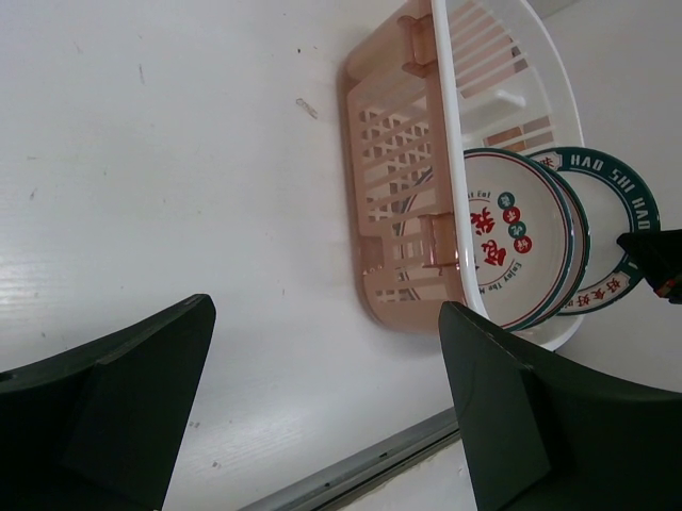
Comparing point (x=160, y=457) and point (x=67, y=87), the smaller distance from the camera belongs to point (x=160, y=457).
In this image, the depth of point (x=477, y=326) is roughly 112 mm.
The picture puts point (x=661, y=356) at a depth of 739 mm.
